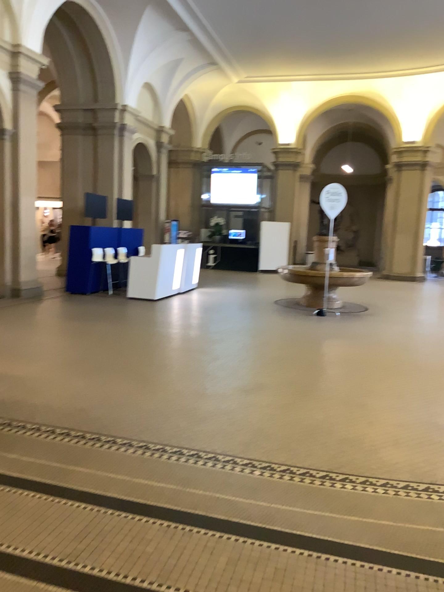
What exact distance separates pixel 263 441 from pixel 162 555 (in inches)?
57.0

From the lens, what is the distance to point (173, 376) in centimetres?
494

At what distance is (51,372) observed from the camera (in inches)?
188

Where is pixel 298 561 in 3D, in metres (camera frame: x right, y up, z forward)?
(0.36, -1.27, 2.30)

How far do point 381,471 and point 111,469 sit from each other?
5.69 ft

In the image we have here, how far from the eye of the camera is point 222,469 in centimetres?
315

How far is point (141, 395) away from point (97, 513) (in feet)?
6.00

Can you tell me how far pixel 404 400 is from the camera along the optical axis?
4586mm

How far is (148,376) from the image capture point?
16.0 ft

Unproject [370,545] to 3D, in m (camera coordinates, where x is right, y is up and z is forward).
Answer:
(0.74, -1.27, 2.44)

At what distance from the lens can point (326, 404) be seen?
4.39 metres

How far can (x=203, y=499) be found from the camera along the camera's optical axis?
9.12ft

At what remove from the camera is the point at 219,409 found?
13.8ft

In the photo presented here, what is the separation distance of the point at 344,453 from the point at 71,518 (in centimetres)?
188

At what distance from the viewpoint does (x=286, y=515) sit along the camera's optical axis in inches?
105

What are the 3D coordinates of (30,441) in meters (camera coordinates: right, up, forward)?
(-1.32, -1.05, 3.40)
